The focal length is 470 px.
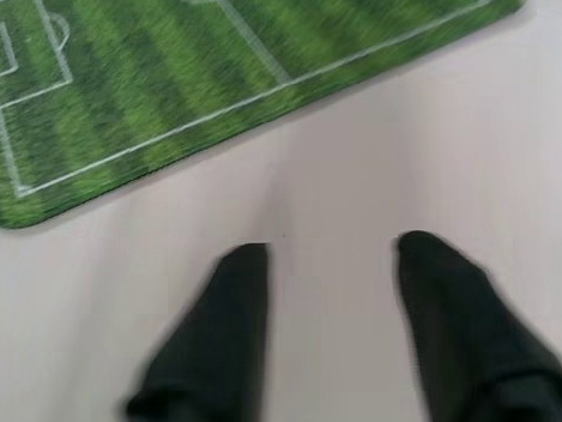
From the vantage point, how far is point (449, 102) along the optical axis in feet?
0.580

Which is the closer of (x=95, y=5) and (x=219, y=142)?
(x=219, y=142)

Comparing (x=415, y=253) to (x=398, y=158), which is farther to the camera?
(x=398, y=158)

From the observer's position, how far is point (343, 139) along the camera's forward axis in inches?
6.83

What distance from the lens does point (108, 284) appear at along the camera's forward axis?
0.492 ft

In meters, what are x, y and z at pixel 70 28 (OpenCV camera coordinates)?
(-0.099, -0.086, 0.229)

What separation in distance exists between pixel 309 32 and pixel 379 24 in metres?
0.031

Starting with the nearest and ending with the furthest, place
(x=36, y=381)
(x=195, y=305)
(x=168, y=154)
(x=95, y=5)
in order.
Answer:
1. (x=195, y=305)
2. (x=36, y=381)
3. (x=168, y=154)
4. (x=95, y=5)

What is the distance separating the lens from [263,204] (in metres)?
0.161

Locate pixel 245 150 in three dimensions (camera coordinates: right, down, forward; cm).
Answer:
(-1.3, -2.2, 17.4)

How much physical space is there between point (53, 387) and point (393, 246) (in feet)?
0.346

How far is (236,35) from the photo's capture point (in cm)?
21.2

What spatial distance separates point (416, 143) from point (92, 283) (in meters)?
0.119

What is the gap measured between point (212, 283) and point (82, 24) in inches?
7.81

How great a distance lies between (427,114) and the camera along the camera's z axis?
17.5 centimetres

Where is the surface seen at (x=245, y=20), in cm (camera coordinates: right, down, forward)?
(-1.6, -8.7, 21.8)

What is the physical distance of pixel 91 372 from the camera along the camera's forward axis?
0.446 feet

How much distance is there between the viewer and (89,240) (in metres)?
0.160

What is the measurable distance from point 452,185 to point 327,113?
2.17 inches

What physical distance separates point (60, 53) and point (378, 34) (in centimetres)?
14.1

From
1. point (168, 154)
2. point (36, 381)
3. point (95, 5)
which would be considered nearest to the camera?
point (36, 381)

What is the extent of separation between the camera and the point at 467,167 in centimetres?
16.0

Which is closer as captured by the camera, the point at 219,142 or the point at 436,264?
the point at 436,264
